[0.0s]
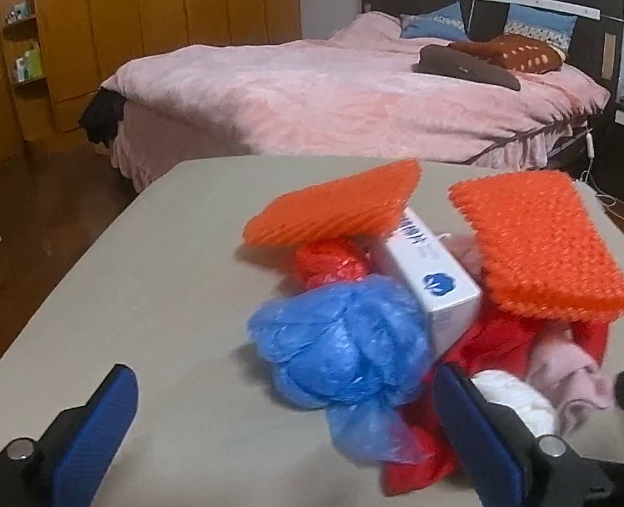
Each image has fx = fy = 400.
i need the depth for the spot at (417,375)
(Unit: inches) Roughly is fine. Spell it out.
Seven inches
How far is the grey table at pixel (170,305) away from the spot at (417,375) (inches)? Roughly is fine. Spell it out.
Seven inches
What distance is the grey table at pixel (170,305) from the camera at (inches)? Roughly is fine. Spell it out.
Eleven inches
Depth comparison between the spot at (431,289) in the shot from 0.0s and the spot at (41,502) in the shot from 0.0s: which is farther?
The spot at (431,289) in the shot from 0.0s
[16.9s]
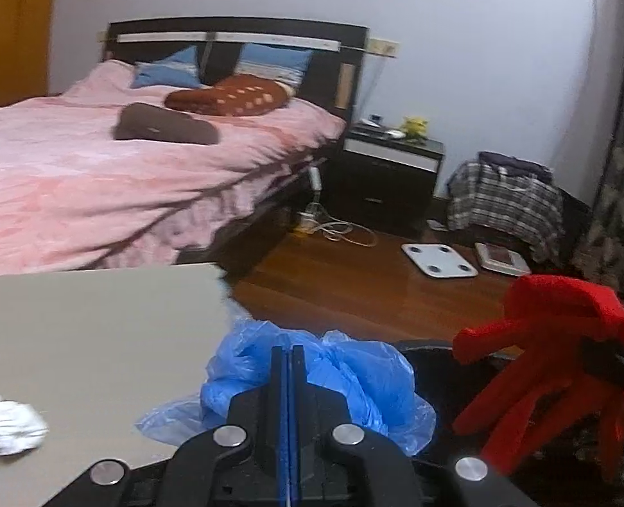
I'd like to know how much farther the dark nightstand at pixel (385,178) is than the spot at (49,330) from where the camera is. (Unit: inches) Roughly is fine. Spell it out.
Sixty inches
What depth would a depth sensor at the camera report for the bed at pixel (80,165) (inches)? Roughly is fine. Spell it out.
Twenty-nine inches
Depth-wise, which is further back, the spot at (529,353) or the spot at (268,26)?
The spot at (268,26)
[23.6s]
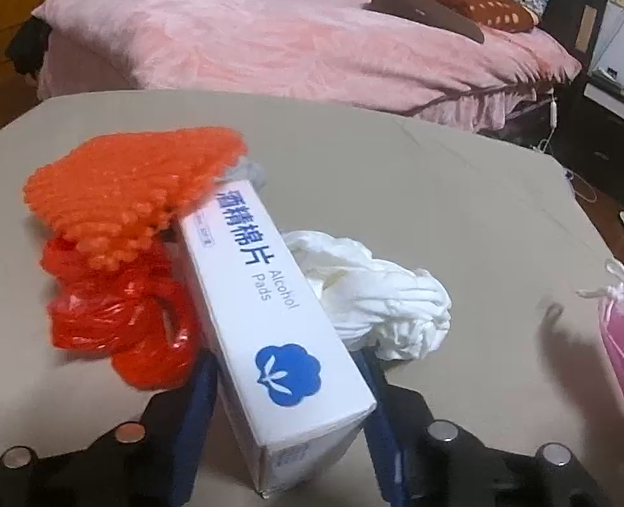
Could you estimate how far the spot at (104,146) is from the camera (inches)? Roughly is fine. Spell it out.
Seven inches
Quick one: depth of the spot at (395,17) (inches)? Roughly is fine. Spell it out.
Thirty-three inches
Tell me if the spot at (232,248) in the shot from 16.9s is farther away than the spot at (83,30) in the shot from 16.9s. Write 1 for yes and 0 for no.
0
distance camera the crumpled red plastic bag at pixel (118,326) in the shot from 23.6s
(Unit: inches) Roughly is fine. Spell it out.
Five inches
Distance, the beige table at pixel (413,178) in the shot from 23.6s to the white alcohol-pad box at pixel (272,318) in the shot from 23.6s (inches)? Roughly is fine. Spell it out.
Eight inches
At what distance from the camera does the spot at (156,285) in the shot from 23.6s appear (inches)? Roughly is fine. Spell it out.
Six inches
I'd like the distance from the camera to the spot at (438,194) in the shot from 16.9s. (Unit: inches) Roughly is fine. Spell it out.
Eighty-three inches
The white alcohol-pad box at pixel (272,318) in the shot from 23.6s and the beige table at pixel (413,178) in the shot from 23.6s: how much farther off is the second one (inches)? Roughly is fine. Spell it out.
Seven inches
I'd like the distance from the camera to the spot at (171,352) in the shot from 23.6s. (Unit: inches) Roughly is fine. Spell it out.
Five inches
